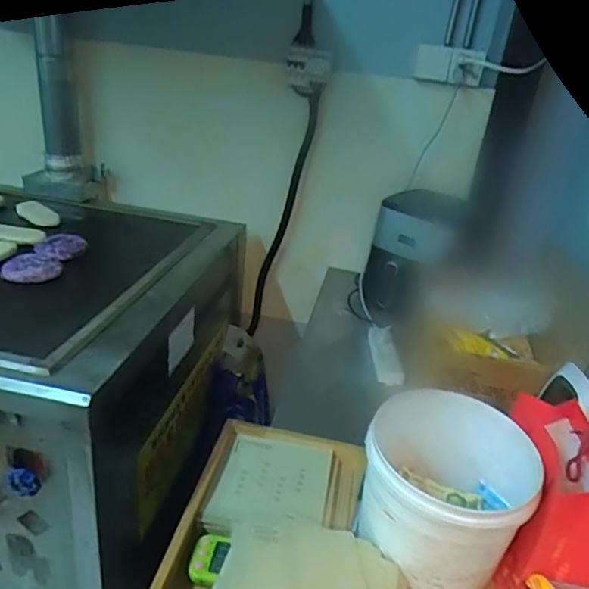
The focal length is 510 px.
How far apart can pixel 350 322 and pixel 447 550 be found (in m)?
0.771

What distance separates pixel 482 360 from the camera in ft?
2.816

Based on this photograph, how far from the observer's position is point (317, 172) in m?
1.454

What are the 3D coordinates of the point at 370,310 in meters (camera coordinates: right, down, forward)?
(0.203, 0.041, 1.371)

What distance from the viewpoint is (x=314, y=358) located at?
112.3 centimetres

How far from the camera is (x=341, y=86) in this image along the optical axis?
1348 mm

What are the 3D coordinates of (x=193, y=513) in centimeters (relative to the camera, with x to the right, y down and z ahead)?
(-13.4, 29.0, 68.2)

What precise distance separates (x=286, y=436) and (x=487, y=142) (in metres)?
1.022

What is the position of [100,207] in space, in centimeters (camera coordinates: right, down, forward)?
(-60.6, -27.1, 160.7)

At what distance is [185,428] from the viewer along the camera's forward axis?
1247mm

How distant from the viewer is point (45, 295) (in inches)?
44.47

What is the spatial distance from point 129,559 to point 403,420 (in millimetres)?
728

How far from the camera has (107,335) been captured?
3.057ft

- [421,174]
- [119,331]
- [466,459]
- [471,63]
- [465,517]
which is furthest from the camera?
[421,174]

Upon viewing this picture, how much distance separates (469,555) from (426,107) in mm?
1103

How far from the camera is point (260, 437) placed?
848mm

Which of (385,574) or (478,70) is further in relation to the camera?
(478,70)

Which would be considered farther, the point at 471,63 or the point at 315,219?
the point at 315,219

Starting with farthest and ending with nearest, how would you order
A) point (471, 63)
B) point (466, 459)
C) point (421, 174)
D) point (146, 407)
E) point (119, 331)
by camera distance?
point (421, 174), point (471, 63), point (146, 407), point (119, 331), point (466, 459)

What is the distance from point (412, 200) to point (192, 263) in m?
0.659

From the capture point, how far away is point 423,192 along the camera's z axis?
146.3 centimetres

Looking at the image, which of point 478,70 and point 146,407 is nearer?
point 146,407

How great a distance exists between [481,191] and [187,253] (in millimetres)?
864
